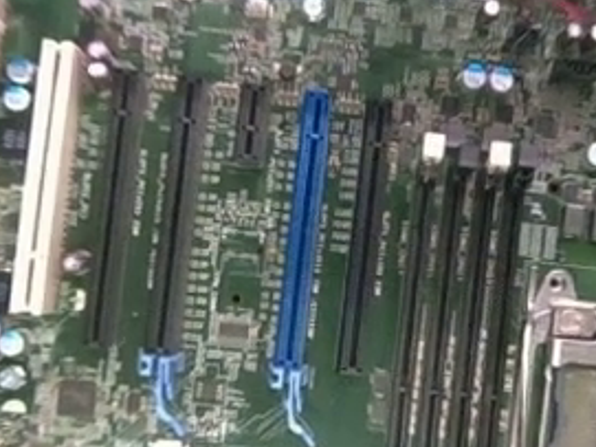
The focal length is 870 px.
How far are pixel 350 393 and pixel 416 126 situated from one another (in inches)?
3.63

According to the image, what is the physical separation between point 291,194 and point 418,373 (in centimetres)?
7.3

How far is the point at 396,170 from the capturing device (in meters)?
0.29

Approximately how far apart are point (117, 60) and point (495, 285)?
0.473 ft

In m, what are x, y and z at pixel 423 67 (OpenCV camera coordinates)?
(0.043, -0.053, 0.293)

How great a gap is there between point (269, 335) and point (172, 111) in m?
0.08

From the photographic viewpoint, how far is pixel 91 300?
11.32 inches

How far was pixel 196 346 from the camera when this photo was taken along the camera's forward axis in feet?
0.96

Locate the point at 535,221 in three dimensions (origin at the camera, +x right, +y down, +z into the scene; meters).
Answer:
(0.081, -0.001, 0.288)

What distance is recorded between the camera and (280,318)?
286 millimetres

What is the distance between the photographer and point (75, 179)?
0.29 meters

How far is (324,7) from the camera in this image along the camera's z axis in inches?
11.63

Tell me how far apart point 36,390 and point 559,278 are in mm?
176

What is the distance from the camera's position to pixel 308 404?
289 millimetres

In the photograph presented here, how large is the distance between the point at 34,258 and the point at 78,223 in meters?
0.02

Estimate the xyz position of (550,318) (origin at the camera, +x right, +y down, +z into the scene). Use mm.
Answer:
(86, 32, 285)

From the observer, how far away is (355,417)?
0.29 meters

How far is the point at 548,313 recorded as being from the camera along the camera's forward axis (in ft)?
0.94
